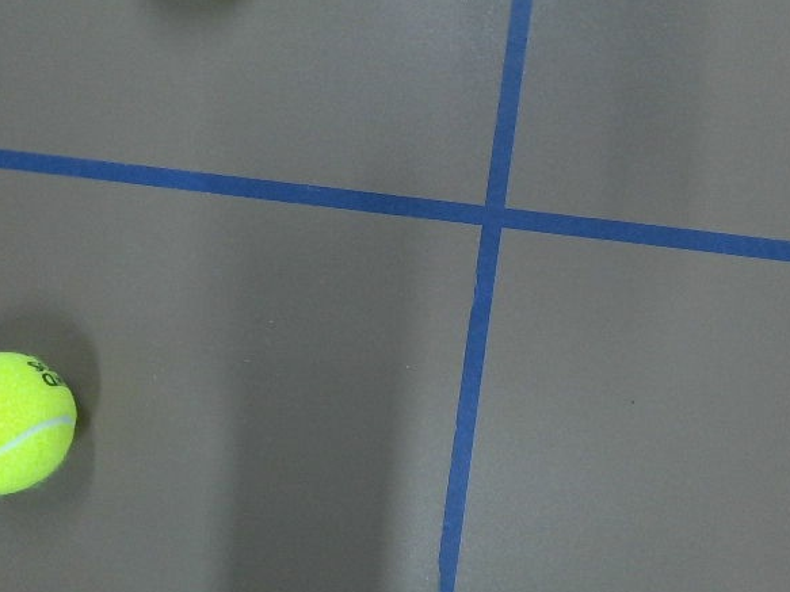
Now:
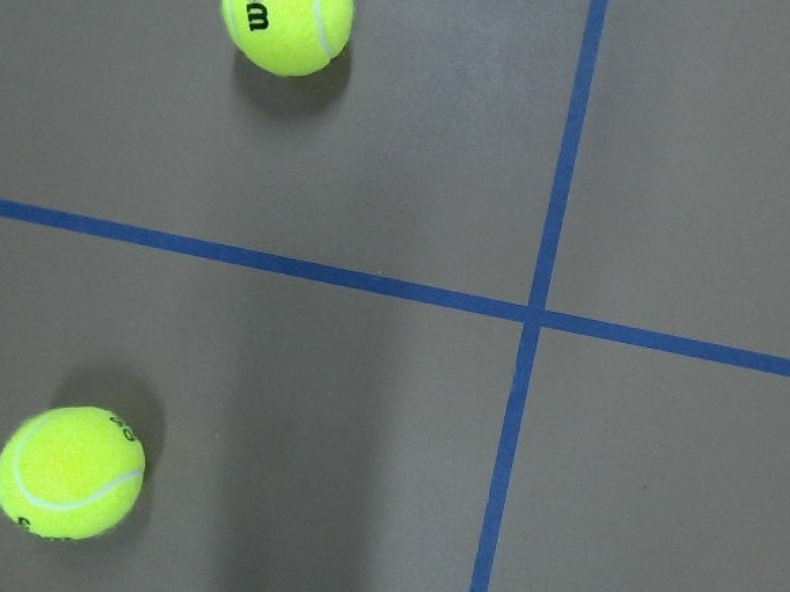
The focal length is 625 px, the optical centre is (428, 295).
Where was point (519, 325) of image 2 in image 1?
[477, 228]
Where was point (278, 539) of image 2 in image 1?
[231, 484]
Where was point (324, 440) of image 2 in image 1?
[270, 374]
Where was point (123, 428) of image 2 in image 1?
[44, 373]
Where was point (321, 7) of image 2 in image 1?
out of view
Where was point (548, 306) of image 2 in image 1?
[508, 204]
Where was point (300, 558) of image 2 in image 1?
[256, 503]
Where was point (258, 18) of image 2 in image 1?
out of view
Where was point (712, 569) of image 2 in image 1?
[716, 489]
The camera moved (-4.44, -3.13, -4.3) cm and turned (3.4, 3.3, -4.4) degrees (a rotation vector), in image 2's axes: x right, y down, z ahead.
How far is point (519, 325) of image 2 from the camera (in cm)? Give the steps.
In image 1: (477, 228)
Lens distortion: small
Without the rotation = (477, 228) rotated by (-3.4, -3.3, 4.4) degrees = (444, 268)
Shift in x = 444 − 519 = -75 px
Pixels from centre = 444 − 428 = 16 px
Depth = (focal length × move right − pixels from centre × move ahead) ÷ shift = (625 × (-4.44) − 16 × (-4.3)) ÷ (-75) = (-2775 − (-68.8)) ÷ (-75) = -2706.2 ÷ (-75) = 36.1 cm
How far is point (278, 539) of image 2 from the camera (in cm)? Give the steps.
In image 1: (231, 484)
Lens distortion: small
Without the rotation = (231, 484) rotated by (-3.4, -3.3, 4.4) degrees = (170, 512)
Shift in x = 170 − 278 = -108 px
Pixels from centre = 170 − 428 = -258 px
Depth = (focal length × move right − pixels from centre × move ahead) ÷ shift = (625 × (-4.44) − (-258) × (-4.3)) ÷ (-108) = (-2775 − 1109.4) ÷ (-108) = -3884.4 ÷ (-108) = 36.0 cm
